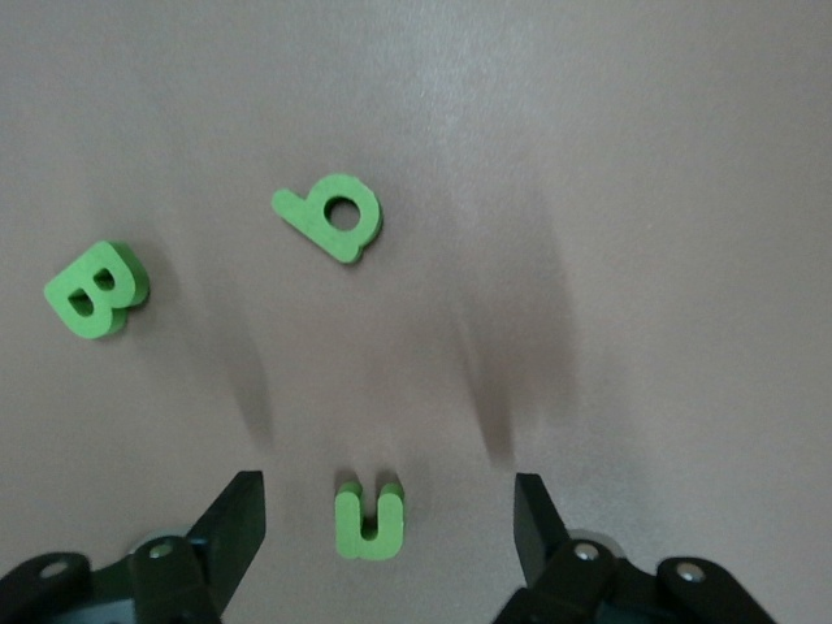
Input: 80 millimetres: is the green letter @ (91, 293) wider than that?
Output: no
